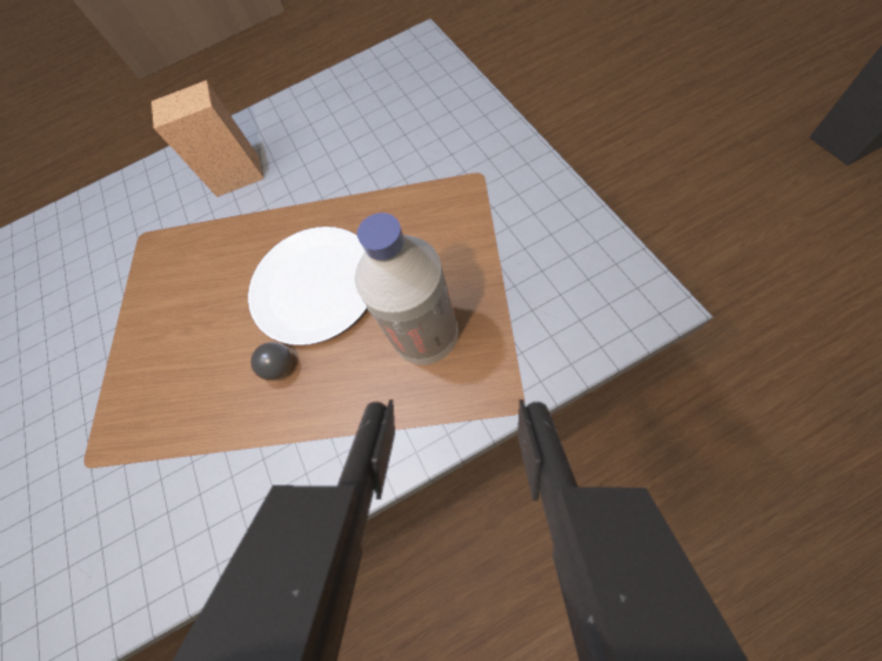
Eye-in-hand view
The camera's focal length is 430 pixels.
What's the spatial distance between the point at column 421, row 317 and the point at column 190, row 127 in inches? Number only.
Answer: 14.7
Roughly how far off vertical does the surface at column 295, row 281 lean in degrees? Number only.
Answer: 90
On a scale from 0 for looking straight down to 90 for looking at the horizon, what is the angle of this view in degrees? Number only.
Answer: 25
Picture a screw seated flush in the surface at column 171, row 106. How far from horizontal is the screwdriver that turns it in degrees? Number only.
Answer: 90
